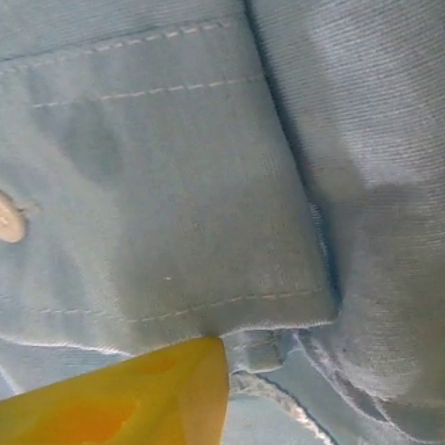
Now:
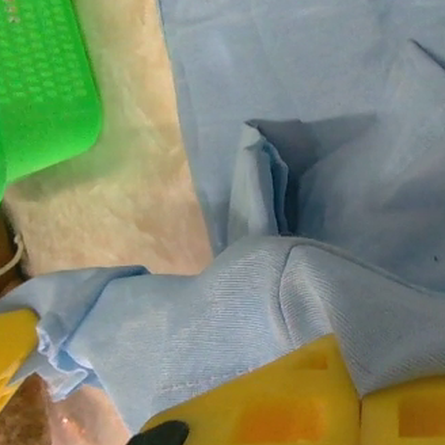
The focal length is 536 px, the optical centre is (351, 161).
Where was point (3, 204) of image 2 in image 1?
out of view
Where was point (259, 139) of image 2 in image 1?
out of view
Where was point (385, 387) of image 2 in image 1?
on the gripper
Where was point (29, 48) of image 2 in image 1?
out of view
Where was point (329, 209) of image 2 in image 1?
out of view
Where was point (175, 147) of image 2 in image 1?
out of view
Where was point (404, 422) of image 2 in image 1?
on the gripper
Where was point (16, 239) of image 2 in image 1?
out of view
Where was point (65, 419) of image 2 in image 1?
out of view
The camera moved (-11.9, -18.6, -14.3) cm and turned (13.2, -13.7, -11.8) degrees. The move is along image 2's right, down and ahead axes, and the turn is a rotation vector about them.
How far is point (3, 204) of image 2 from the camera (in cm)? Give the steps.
Match in image 1: out of view, so can't triangulate
Estimated depth ≈ 58.7 cm
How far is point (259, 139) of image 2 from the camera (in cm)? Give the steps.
Match in image 1: out of view, so can't triangulate
Estimated depth ≈ 28.9 cm
